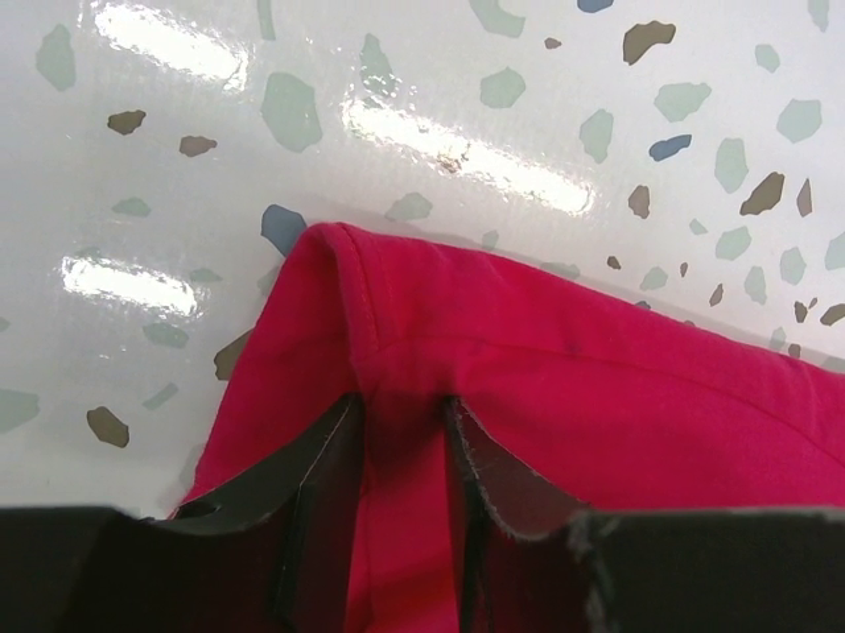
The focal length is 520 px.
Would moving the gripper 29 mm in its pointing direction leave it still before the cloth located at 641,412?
no
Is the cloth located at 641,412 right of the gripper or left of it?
right
